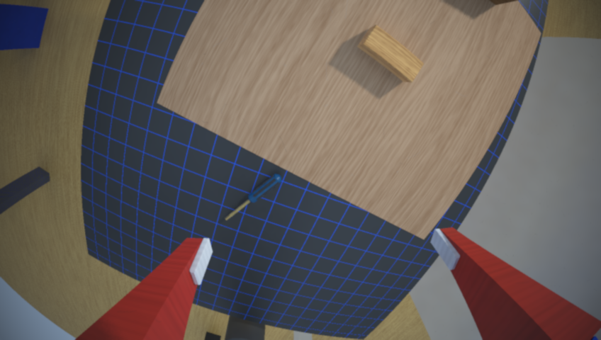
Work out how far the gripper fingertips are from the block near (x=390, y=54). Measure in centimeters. 24.5cm
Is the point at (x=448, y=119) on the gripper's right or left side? right
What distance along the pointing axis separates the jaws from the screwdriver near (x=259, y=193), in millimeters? 220mm
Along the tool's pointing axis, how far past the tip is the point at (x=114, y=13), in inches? 9.4in
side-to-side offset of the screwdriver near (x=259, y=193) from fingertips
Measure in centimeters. left 5.4cm
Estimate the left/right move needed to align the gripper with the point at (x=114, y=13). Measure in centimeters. left 25.3cm
